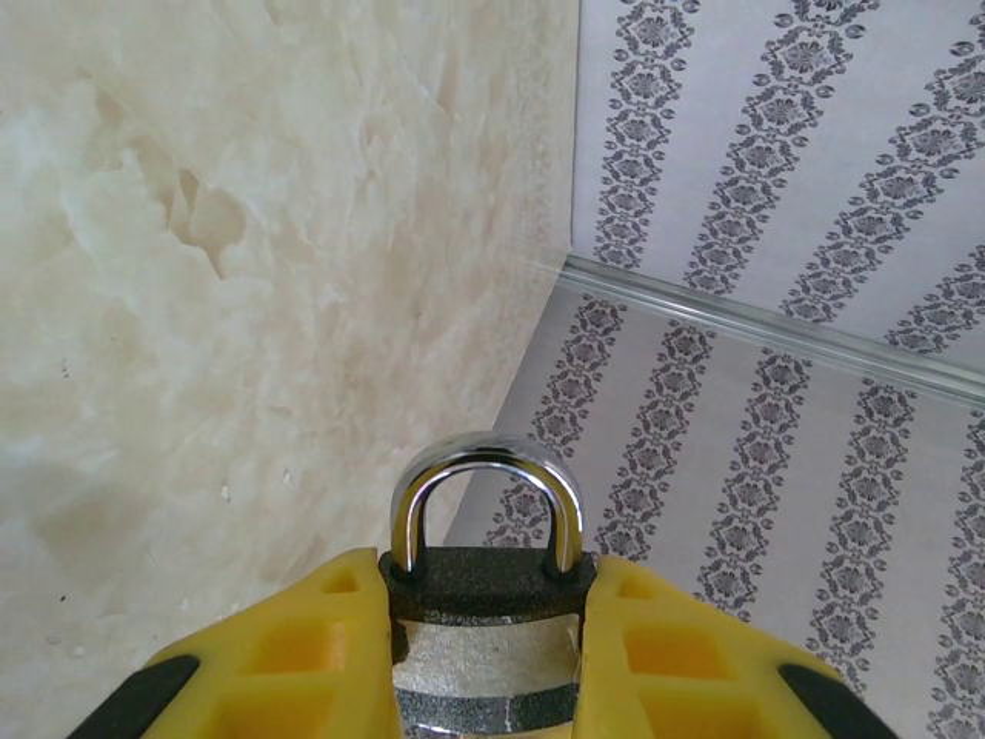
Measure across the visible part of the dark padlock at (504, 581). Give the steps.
Physical span ≈ 3.0 cm
Edge pixels: (389, 596), (597, 570)
Span in the image = √((597 - 389)² + (596 - 570)²) = 210 px
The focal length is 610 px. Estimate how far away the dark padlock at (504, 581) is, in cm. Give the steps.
Distance = focal length × physical span / span in the image = 610 × 3.0 / 210 = 8.7 cm
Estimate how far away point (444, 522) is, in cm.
70.7
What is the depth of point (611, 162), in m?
0.719
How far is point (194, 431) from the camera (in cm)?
24.6
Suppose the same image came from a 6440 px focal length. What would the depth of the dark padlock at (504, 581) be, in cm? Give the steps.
Distance = focal length × physical span / span in the image = 6440 × 3.0 / 210 = 92.0 cm
